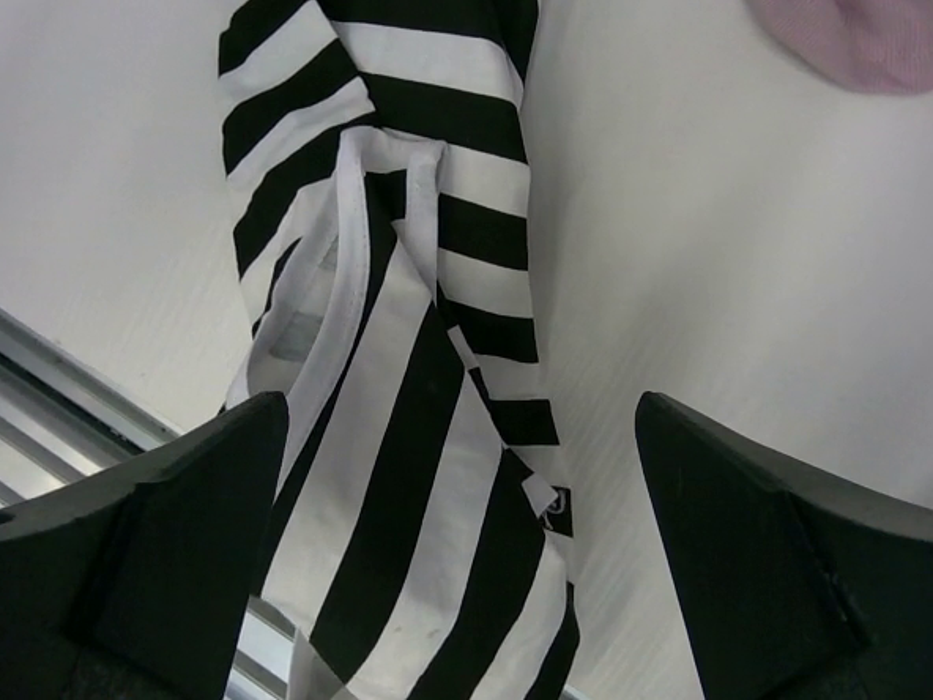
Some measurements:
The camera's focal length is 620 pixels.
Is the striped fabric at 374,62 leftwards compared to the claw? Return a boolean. True
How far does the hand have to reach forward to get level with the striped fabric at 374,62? 17 cm.
